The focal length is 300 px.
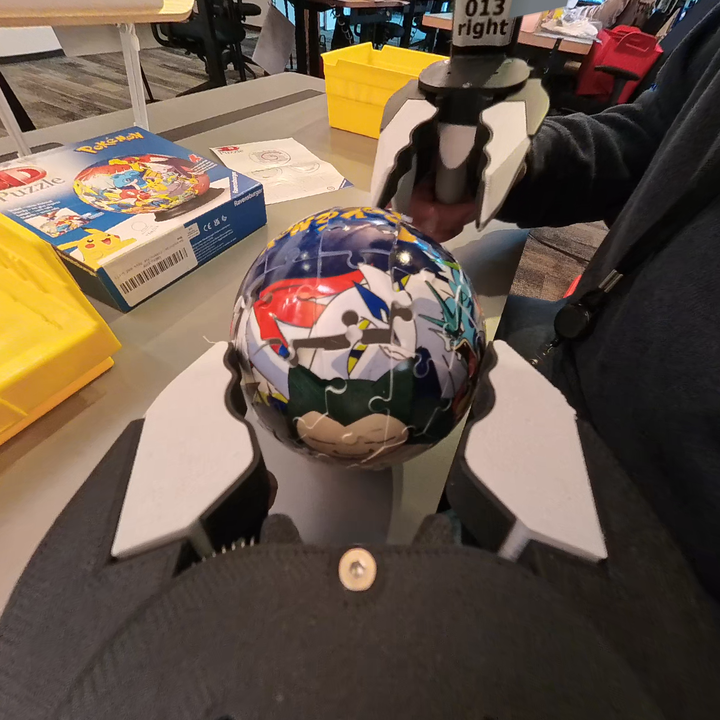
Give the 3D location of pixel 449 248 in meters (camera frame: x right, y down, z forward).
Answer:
(0.110, -0.138, 0.375)

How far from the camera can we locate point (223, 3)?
2.557m

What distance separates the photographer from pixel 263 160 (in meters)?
0.483

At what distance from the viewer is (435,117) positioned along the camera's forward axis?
0.196 meters

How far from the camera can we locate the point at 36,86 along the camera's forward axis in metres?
2.653

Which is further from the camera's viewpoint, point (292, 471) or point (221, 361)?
point (292, 471)

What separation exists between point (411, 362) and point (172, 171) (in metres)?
0.369

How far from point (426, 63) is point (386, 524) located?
0.842 meters

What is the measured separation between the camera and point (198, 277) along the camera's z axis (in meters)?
0.305

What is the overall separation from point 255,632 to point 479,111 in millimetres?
282

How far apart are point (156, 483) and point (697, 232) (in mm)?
280

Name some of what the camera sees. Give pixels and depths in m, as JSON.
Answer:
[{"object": "printed sheet", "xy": [280, 168], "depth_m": 0.471}, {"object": "puzzle ball", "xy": [357, 340], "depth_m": 0.102}]

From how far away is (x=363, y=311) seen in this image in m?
0.103

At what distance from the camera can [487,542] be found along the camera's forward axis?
6.7cm

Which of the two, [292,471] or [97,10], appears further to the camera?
[97,10]

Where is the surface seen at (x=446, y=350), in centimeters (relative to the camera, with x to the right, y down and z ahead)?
(3.2, -0.4, 11.3)

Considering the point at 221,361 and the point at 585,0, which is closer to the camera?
the point at 221,361

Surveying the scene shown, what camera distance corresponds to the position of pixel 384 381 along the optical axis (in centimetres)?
10.4
